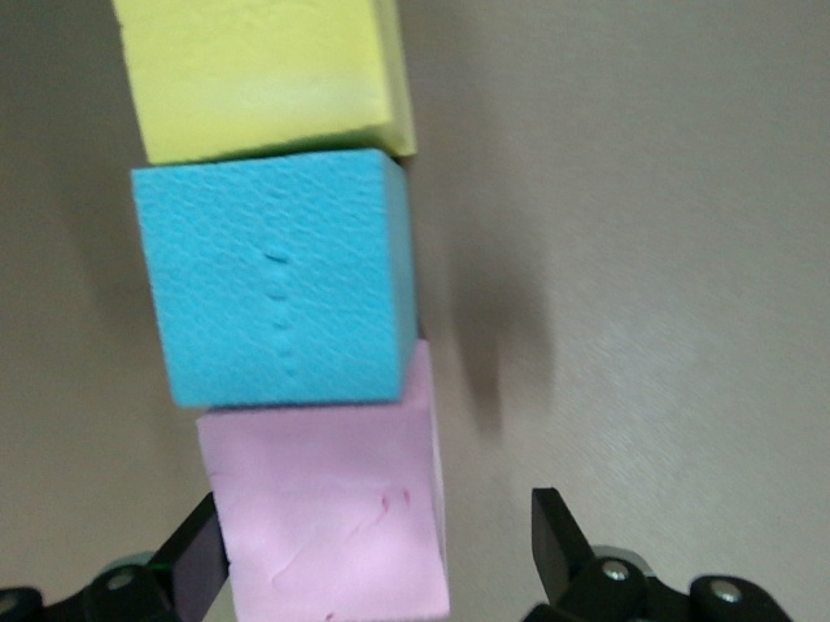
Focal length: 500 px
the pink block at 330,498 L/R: left
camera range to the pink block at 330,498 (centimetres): 13.1
